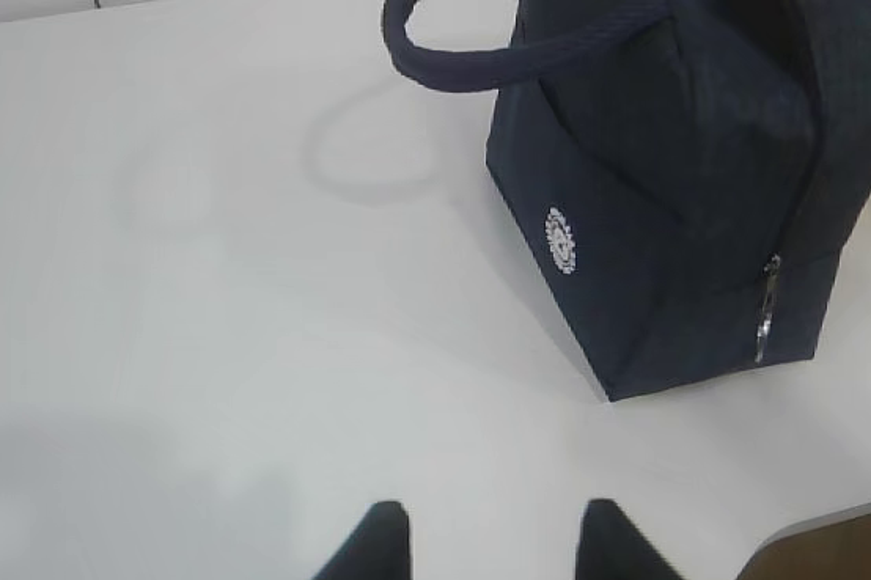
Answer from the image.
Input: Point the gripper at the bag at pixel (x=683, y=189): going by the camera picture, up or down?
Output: Go up.
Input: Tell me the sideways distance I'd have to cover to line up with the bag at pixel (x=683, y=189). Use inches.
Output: Around 3.0 inches to the right.
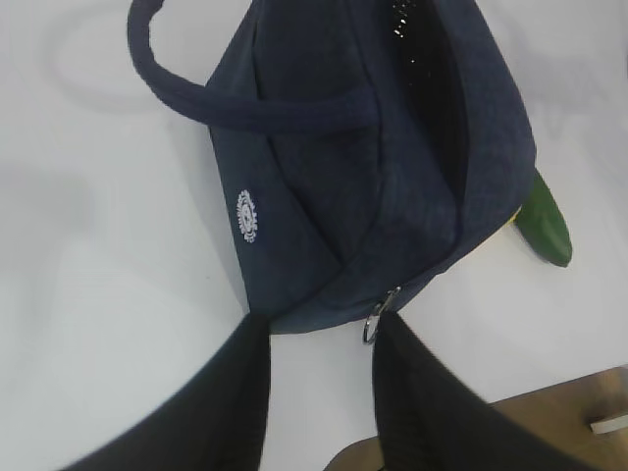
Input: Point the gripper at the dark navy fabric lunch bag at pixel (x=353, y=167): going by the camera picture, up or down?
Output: Go up.
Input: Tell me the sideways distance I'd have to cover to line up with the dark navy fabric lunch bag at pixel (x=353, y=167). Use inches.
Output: Around 0.6 inches to the right.
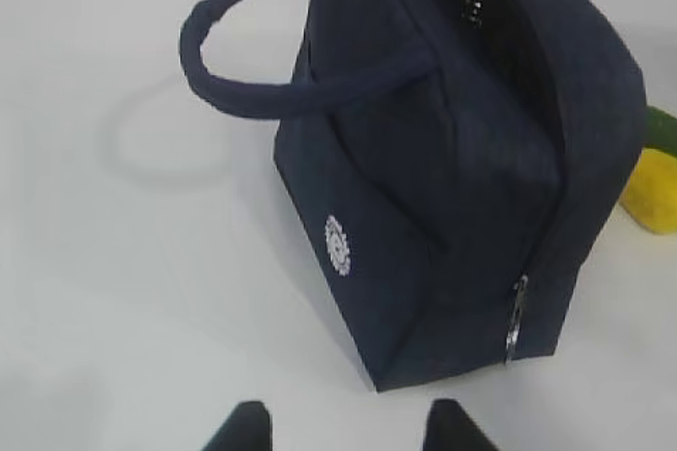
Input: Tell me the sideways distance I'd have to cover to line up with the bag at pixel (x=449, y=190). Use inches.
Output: Around 1.8 inches to the right.
